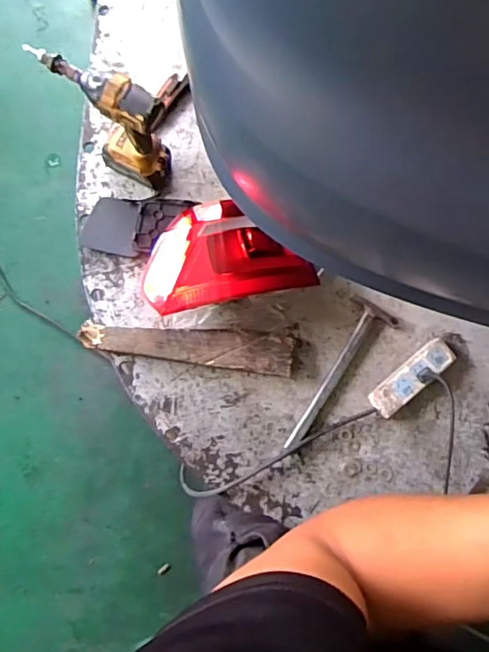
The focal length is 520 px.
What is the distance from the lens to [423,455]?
941 mm

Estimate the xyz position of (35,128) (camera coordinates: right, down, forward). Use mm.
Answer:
(-604, -569, 1507)

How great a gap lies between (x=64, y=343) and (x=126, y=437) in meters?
0.340

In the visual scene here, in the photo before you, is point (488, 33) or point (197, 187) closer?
point (488, 33)

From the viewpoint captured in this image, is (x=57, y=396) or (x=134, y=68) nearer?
(x=134, y=68)

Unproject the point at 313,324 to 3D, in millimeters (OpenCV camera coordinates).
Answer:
(130, -3, 979)

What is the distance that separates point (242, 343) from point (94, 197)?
0.394m

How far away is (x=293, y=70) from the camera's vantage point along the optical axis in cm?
34.1

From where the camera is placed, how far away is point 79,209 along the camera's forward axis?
3.207 feet

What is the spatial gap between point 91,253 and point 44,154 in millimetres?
696

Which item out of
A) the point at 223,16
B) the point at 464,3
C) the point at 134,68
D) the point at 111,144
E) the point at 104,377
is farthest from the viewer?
the point at 104,377

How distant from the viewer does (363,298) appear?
97.0 centimetres

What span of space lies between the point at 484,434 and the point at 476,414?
37 millimetres

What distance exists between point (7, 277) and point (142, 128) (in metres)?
0.870

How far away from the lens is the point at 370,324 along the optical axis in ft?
3.157

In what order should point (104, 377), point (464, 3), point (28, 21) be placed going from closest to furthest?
point (464, 3) → point (104, 377) → point (28, 21)

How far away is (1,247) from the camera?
1.462m

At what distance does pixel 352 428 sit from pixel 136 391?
39.3 cm

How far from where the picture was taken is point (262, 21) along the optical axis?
33.5cm

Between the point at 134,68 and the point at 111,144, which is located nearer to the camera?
the point at 111,144

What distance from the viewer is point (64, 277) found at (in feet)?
5.006

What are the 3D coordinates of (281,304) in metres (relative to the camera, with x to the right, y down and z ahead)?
(0.068, -0.040, 0.973)

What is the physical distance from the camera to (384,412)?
3.031 ft
